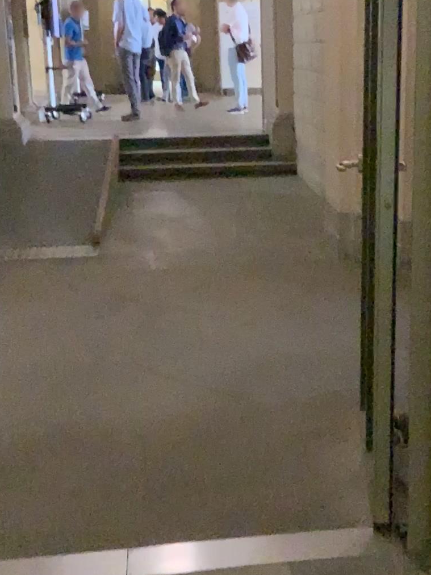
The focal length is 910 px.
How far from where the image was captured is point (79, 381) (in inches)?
164

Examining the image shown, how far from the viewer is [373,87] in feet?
10.4

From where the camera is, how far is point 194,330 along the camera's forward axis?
4802 mm

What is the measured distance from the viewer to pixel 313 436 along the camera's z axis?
11.5 ft

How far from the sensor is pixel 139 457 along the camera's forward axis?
3.39 m

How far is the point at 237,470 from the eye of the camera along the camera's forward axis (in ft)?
10.7

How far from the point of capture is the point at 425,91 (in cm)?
239

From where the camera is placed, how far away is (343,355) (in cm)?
440

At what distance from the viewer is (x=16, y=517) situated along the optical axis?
2.99 meters
